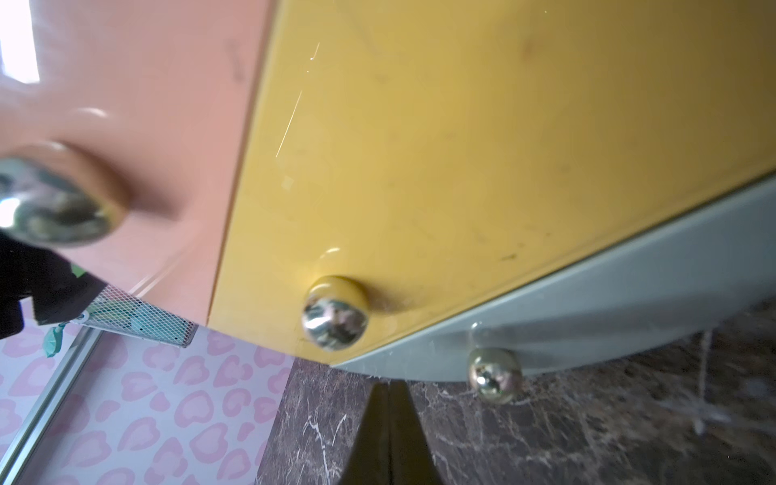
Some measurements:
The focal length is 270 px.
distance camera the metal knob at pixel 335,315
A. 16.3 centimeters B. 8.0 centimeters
B. 8.0 centimeters
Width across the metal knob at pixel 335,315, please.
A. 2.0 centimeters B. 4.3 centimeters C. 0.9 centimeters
A. 2.0 centimeters
